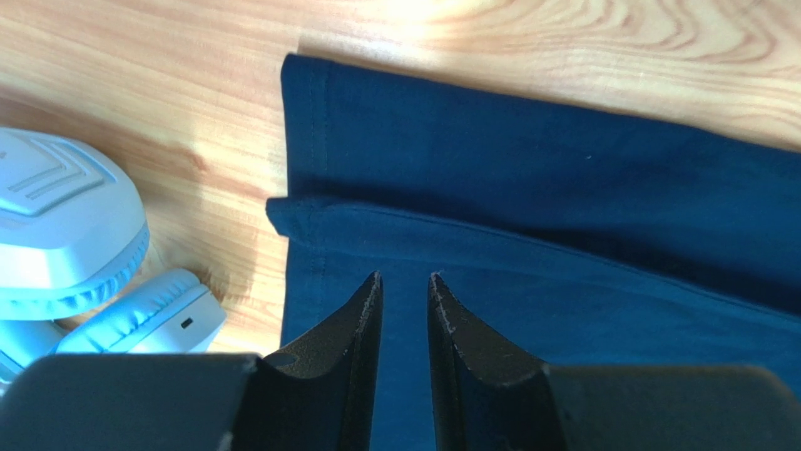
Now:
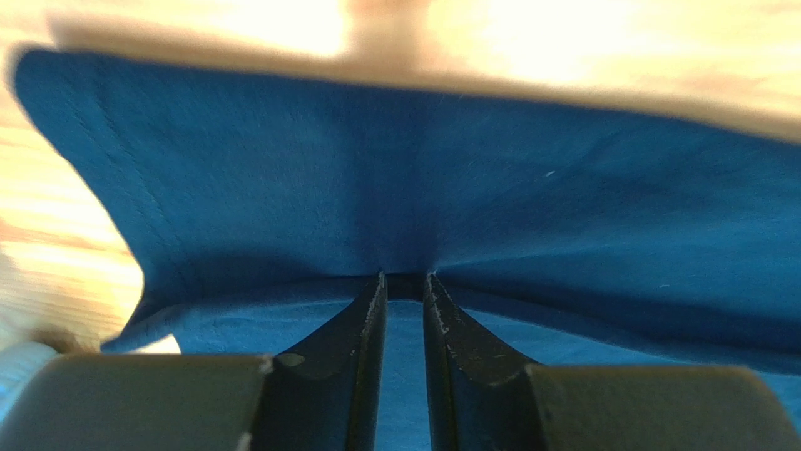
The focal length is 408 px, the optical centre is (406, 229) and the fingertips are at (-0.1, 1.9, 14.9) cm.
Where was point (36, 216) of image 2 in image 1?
[236, 168]
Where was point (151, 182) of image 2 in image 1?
[329, 142]
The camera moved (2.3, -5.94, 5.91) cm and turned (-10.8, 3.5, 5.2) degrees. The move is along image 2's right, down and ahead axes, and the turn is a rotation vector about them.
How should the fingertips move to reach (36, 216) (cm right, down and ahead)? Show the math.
In image 1: (236, 168)
Lens distortion: small
With the camera's turn undone = (236, 168) rotated by (10.8, -3.5, -5.2) degrees = (189, 102)
Shift in x = 189 − 36 = 153 px
Pixels from centre = 189 − 406 = -217 px
Depth = (focal length × move right − pixels from centre × move ahead) / shift = (408 × 2.3 − (-217) × 5.91) / 153 = (938.4 − (-1282.47)) / 153 = 2220.87 / 153 = 14.5 cm
Right of the camera ≈ -13.3 cm
Down from the camera ≈ -0.5 cm
Offset = (right, down, depth) − fingertips = (-13.3, -0.5, 14.5) − (-0.1, 1.9, 14.9) = (-13.2, -2.4, -0.4) cm
Between the fingers? no
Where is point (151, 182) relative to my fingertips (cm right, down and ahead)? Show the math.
In image 1: (329, 142)
Lens distortion: small
With the camera's turn undone = (329, 142) rotated by (10.8, -3.5, -5.2) degrees = (286, 65)
Shift in x = 286 − 151 = 135 px
Pixels from centre = 286 − 406 = -120 px
Depth = (focal length × move right − pixels from centre × move ahead) / shift = (408 × 2.3 − (-120) × 5.91) / 135 = (938.4 − (-709.2)) / 135 = 1647.6 / 135 = 12.2 cm
Right of the camera = (x − centre x) × depth / focal length = (151 − 406) × 12.2 / 408 = -7.6 cm
Down from the camera = (y − centre y) × depth / focal length = (182 − 229) × 12.2 / 408 = -1.4 cm
Offset = (right, down, depth) − fingertips = (-7.6, -1.4, 12.2) − (-0.1, 1.9, 14.9) = (-7.5, -3.3, -2.7) cm
Between the fingers? no
